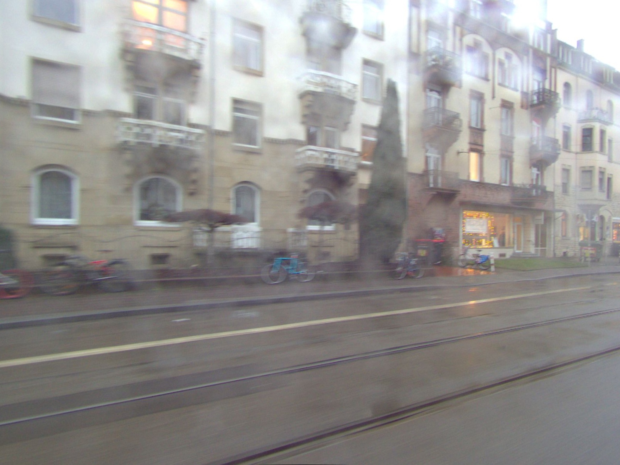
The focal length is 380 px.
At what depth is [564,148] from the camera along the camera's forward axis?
1270 inches

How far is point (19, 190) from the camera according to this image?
13.2 m

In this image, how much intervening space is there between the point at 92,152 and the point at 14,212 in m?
3.27

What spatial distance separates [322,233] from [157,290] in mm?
10928

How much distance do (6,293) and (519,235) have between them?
31.7 metres

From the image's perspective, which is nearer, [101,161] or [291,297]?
[291,297]

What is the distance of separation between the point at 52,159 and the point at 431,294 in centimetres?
1365

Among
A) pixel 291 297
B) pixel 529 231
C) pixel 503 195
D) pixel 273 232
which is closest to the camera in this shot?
pixel 291 297

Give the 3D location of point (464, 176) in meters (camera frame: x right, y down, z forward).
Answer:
(10.25, -3.55, 25.51)

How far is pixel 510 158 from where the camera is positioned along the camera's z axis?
28.3 metres

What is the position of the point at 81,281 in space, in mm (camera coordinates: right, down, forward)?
(-5361, 1112, 8856)

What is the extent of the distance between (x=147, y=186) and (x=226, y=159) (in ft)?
19.0

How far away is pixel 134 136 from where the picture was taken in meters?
14.1

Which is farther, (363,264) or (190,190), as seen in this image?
(190,190)

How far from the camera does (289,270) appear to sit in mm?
11680

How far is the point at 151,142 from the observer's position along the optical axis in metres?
15.2

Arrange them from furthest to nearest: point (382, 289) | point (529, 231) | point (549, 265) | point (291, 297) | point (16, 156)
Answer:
1. point (529, 231)
2. point (549, 265)
3. point (16, 156)
4. point (382, 289)
5. point (291, 297)

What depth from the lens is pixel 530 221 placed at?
29655mm

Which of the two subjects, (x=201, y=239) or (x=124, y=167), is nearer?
(x=124, y=167)

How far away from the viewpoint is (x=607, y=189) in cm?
3652

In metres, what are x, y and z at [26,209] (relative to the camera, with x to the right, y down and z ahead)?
(-9.96, -0.79, 13.27)

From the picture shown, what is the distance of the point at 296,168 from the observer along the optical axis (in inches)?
723

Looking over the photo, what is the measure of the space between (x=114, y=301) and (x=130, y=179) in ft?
23.1
